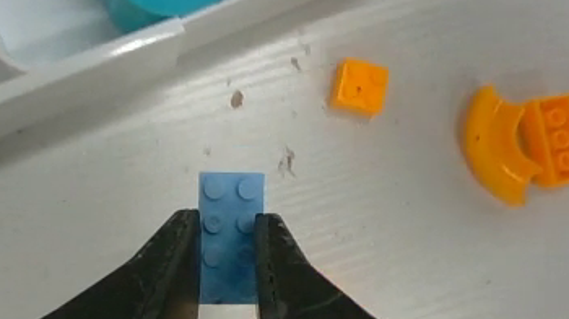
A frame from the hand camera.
Prompt: If the orange square brick at 361,82 and the small blue lego at 231,196 swapped places, which one would move leftward in the picture, the orange square brick at 361,82 or the small blue lego at 231,196?
Response: the orange square brick

Prompt: If the orange square brick at 361,82 and the small blue lego at 231,196 were accidentally swapped, on which side of the small blue lego at 231,196 would the orange square brick at 361,82 then be, right or left?
Response: left

Prompt: In a NumPy image array indexed as img[row, col] with row 0 at the top, is the row index of the small blue lego at 231,196 larger than that of the orange square brick at 361,82?
Response: yes

